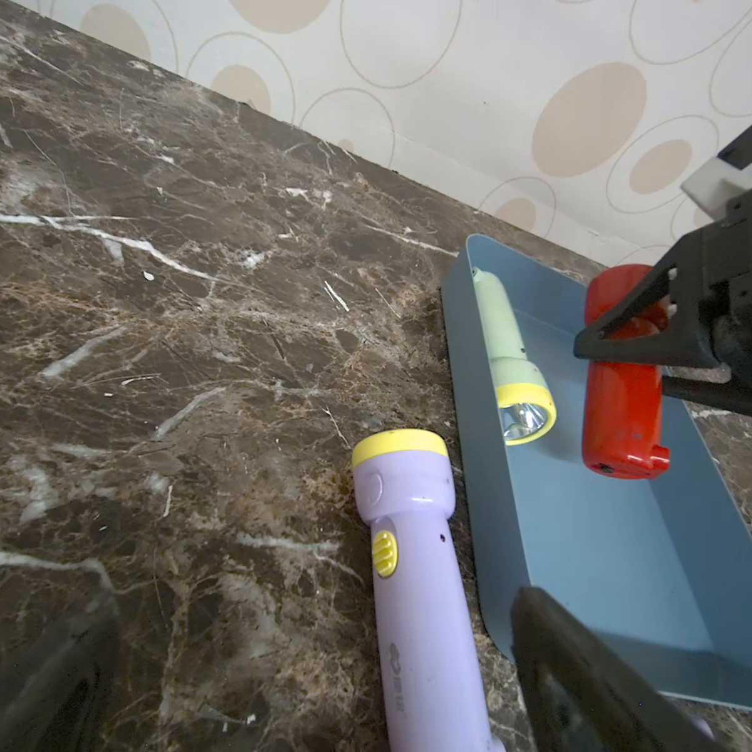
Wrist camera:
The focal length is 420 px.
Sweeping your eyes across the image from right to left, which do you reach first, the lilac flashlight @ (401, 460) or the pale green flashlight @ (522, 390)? the pale green flashlight
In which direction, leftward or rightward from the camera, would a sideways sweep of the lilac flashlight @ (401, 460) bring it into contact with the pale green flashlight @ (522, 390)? rightward
